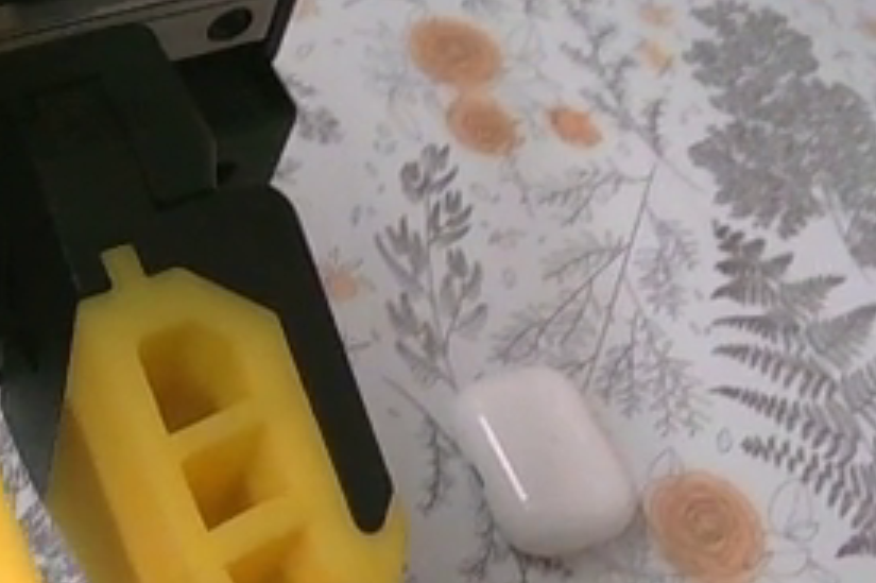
In this picture, how far from the camera is the white pebble? A rough figure will do.
about 37 cm
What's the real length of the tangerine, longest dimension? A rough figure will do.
not visible
